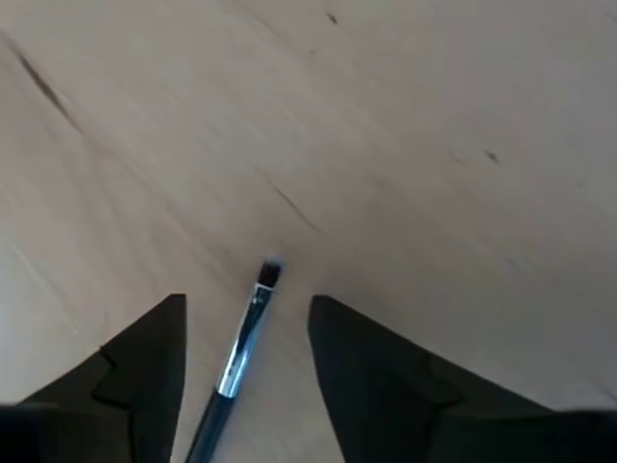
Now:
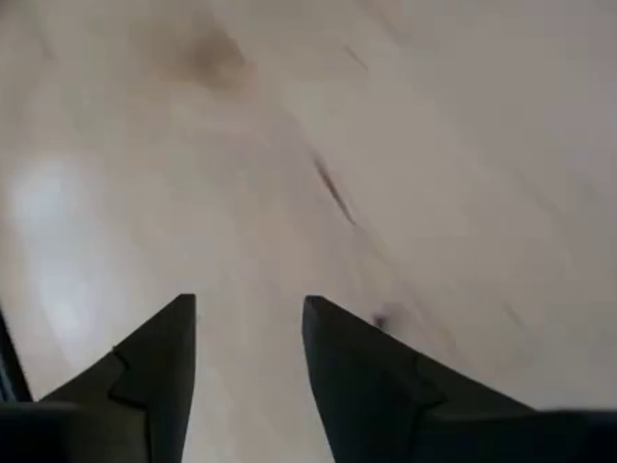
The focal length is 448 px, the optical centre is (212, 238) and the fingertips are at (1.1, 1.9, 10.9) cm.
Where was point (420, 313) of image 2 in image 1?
[188, 237]
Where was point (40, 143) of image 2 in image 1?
out of view
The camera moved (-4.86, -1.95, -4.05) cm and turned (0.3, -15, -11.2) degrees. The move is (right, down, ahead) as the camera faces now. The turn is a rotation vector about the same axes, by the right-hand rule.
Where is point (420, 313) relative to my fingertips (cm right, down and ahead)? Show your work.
In image 1: (188, 237)
Lens distortion: small
Corrected for the turn = (188, 237) rotated by (-0.3, 15, 11.2) degrees = (306, 246)
Disparity in x = 306 - 420 = -114 px
Pixels from centre = 306 - 212 = 94 px
Depth = (focal length * move right - pixels from centre * move ahead) / disparity = (448 * (-4.86) - 94 * (-4.05)) / (-114) = (-2177.28 - (-380.7)) / (-114) = -1796.58 / (-114) = 15.8 cm
Right of the camera = (x - centre x) * depth / focal length = (420 - 212) * 15.8 / 448 = 7.3 cm
Down from the camera = (y - centre y) * depth / focal length = (313 - 238) * 15.8 / 448 = 2.6 cm
Offset = (right, down, depth) - fingertips = (7.3, 2.6, 15.8) - (1.1, 1.9, 10.9) = (6.2, 0.7, 4.9) cm
If I closed now, would that point be between the fingertips? no
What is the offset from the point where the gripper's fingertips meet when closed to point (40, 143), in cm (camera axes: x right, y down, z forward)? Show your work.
In image 1: out of view, so can't triangulate
Depth by eye: about 28.2 cm
Right of the camera = (x - centre x) * depth / focal length = (40 - 212) * 28.2 / 448 = -10.8 cm
Down from the camera = (y - centre y) * depth / focal length = (143 - 238) * 28.2 / 448 = -6.0 cm
Offset = (right, down, depth) - fingertips = (-10.8, -6.0, 28.2) - (1.1, 1.9, 10.9) = (-11.9, -7.9, 17.3) cm
If I closed now, would that point be between the fingertips? no
